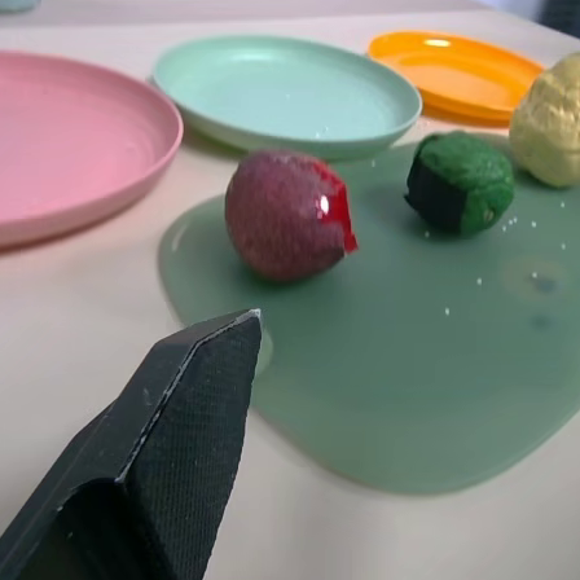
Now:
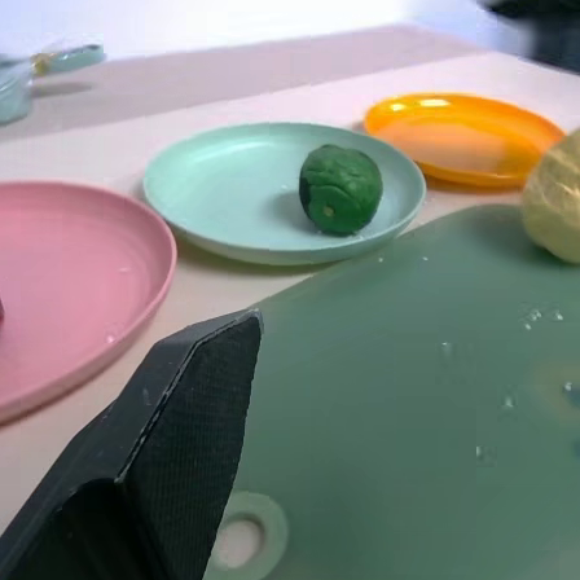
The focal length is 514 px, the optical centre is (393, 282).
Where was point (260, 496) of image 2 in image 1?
hidden
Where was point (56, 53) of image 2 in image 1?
out of view
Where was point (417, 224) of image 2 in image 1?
[410, 140]
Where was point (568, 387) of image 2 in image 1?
[535, 275]
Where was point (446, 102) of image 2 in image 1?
[448, 43]
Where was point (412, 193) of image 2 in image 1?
[409, 109]
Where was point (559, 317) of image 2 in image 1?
[534, 225]
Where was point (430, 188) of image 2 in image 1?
[426, 112]
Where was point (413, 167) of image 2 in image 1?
[411, 87]
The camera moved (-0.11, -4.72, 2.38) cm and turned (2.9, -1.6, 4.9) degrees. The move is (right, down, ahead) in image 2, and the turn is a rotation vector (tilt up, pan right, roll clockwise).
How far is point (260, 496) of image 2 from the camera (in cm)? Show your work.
Match in image 1: hidden, so can't triangulate
Estimated depth ≈ 19.1 cm
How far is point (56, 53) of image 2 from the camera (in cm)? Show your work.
Match in image 1: out of view, so can't triangulate
Estimated depth ≈ 48.5 cm
